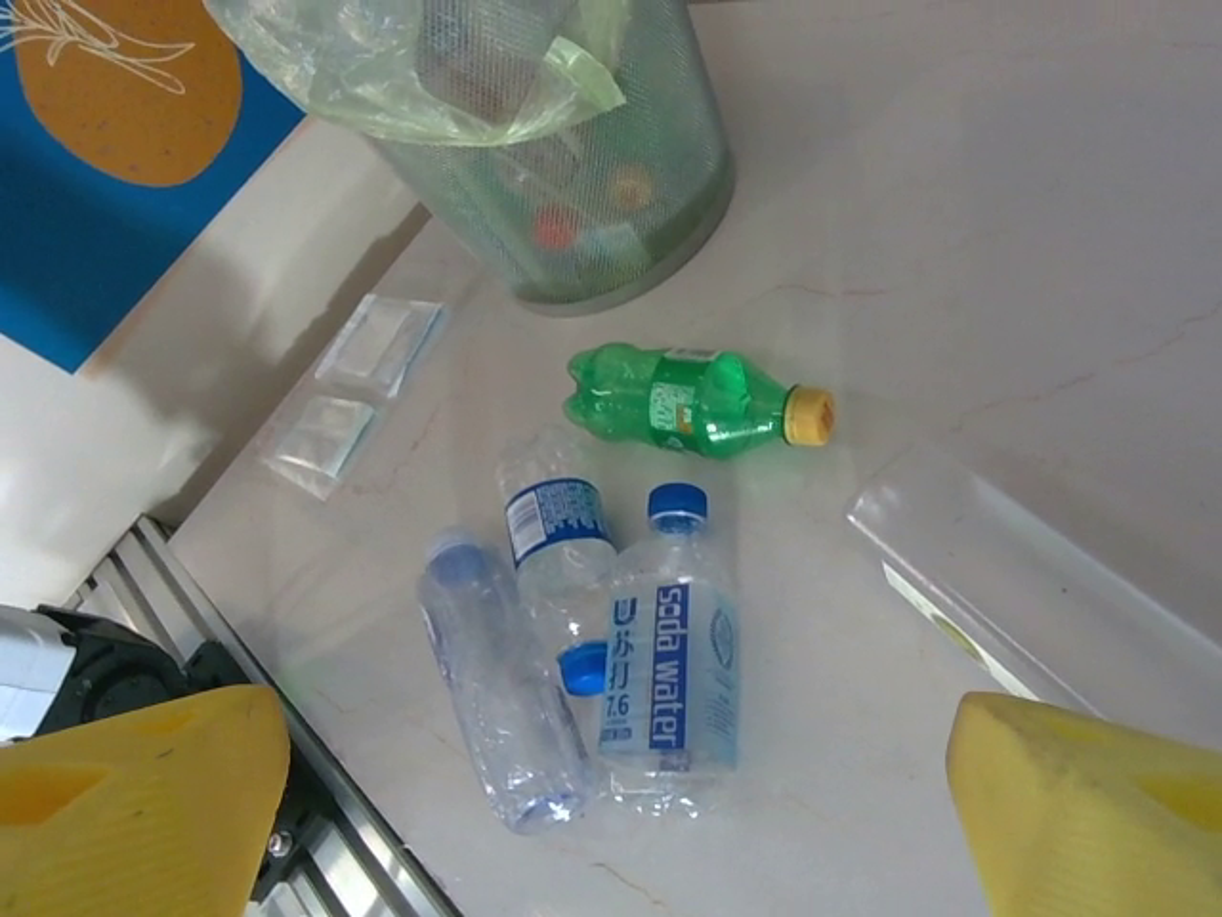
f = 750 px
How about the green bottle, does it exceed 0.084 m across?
no

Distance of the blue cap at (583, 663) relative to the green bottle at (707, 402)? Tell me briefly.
roughly 0.151 m

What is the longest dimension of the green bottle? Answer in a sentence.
I'd guess 0.154 m.

